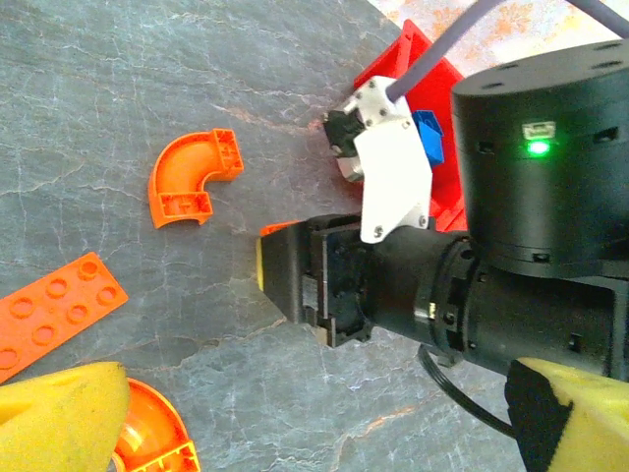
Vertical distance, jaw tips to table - 0.15 m.
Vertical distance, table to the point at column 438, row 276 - 0.13 m.
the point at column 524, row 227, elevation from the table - 0.18 m.
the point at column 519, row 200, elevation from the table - 0.18 m.
